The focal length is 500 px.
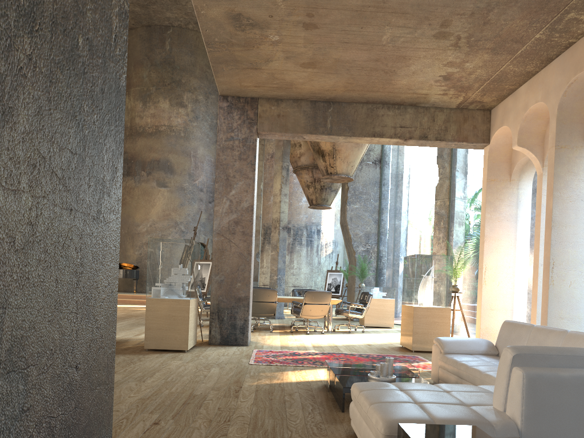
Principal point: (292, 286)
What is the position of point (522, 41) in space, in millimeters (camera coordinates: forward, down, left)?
(5676, -2779, -2606)

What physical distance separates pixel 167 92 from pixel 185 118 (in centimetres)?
127

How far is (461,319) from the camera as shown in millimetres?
26738

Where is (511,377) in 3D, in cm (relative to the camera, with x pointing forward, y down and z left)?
(258, 47, -113)

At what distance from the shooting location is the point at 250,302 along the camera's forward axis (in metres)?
7.78

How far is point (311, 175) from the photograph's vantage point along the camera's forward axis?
16598mm

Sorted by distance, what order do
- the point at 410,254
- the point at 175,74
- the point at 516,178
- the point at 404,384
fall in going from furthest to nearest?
the point at 410,254 → the point at 175,74 → the point at 516,178 → the point at 404,384

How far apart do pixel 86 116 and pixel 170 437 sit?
256 centimetres

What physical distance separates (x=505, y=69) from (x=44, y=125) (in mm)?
6917

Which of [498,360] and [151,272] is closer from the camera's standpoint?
[498,360]

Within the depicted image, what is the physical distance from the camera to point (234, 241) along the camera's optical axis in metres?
7.75

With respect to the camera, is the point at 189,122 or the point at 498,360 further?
the point at 189,122

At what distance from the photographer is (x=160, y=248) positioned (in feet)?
135

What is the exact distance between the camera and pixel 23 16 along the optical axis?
2.33 ft

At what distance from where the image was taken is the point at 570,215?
6.01 meters

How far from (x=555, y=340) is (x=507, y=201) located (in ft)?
14.4

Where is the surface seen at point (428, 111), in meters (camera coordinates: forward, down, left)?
(7.83, -2.74, -2.14)

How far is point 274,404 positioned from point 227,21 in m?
4.16

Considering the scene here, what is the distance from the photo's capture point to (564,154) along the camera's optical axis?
6002mm

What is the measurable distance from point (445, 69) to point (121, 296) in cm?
1526

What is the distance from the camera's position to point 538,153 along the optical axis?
274 inches

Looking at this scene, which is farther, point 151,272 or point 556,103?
point 151,272

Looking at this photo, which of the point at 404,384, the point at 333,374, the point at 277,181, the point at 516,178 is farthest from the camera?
the point at 277,181
